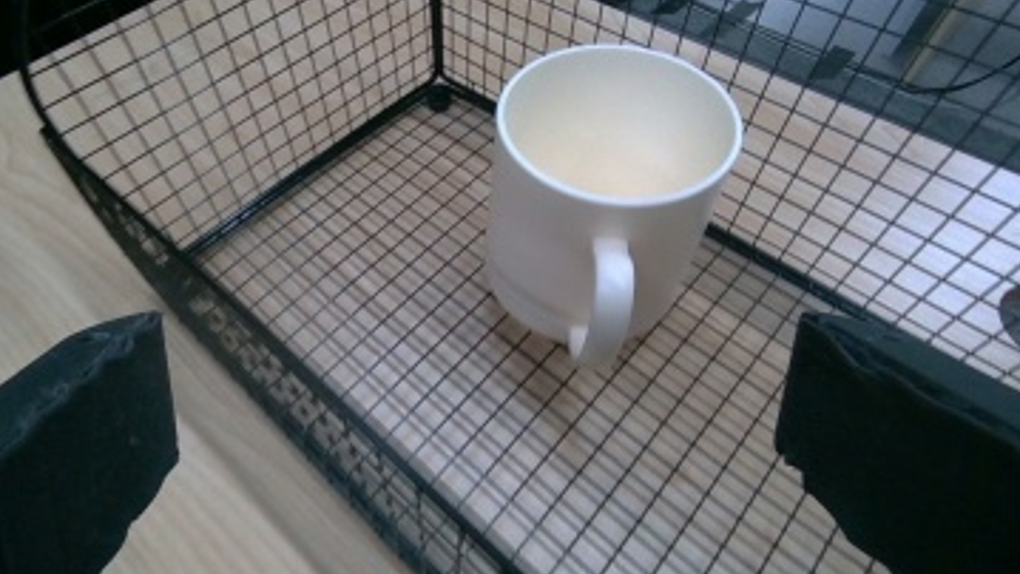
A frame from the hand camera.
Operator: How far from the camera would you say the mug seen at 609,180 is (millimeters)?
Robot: 265 mm
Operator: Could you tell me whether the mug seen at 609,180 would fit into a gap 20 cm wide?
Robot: yep
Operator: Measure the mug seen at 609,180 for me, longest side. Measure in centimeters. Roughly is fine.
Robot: 11 cm
